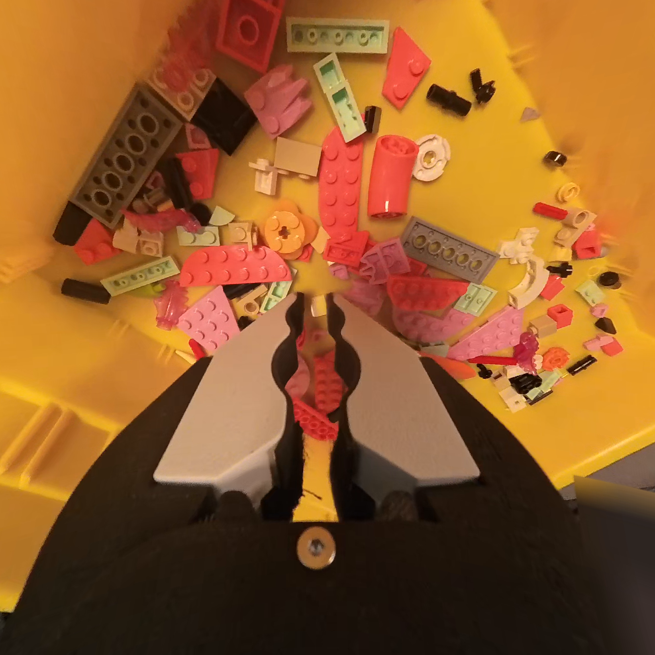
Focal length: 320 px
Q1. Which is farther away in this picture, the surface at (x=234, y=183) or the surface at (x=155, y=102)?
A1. surface at (x=234, y=183)

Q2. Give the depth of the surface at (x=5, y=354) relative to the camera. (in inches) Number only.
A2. 4

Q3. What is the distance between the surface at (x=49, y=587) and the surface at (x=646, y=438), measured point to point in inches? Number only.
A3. 10

